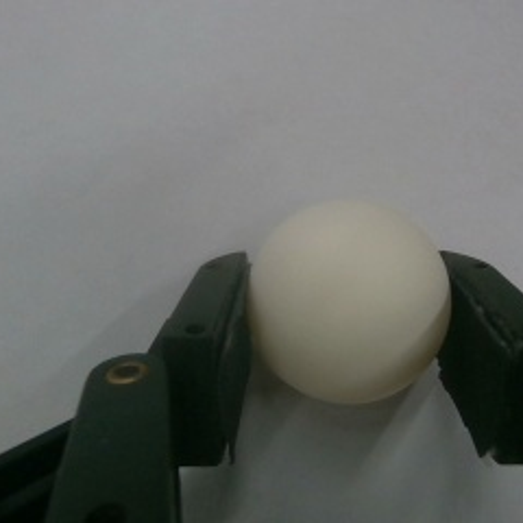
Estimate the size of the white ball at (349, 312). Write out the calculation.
True size ≈ 3.6 cm
Opposite edges: (349, 201), (349, 402)
Size in pixels = 402 - 201 = 201 px
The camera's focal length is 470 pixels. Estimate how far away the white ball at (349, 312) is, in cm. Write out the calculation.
Distance from the camera = focal length · true size / size in pixels = 470 · 3.6 / 201 = 8.4 cm
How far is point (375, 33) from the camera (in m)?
0.180
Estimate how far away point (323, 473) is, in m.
0.097
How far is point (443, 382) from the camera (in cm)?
10.7
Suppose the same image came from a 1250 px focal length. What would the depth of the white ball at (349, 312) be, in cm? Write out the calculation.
Distance from the camera = focal length · true size / size in pixels = 1250 · 3.6 / 201 = 22.4 cm
